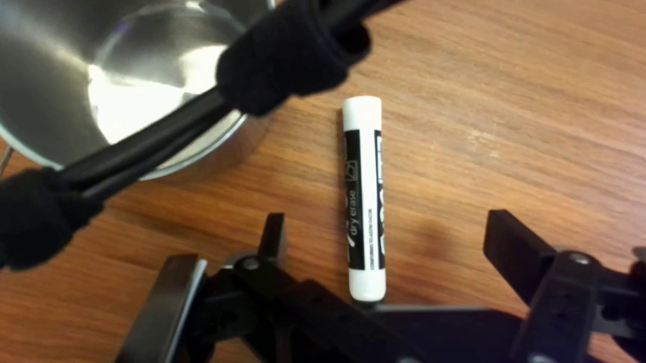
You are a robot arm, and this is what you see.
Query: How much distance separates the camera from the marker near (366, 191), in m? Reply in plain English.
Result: The distance between the lens and the marker near (366, 191) is 0.175m.
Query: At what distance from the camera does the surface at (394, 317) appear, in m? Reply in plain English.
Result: Measured from the camera, the surface at (394, 317) is 0.091m away.
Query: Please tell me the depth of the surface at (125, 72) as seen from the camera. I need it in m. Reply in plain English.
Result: The surface at (125, 72) sits 0.185m from the camera.
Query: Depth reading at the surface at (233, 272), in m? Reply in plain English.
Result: The depth of the surface at (233, 272) is 0.111m.
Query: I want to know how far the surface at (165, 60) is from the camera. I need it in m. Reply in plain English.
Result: From where the picture was taken, the surface at (165, 60) is about 0.188m away.
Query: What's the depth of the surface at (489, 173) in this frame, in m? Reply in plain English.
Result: The surface at (489, 173) sits 0.203m from the camera.
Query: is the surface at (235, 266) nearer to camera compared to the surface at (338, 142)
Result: yes
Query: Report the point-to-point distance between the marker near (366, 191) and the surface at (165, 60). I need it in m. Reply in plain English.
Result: The direct distance between the marker near (366, 191) and the surface at (165, 60) works out to 0.121m.
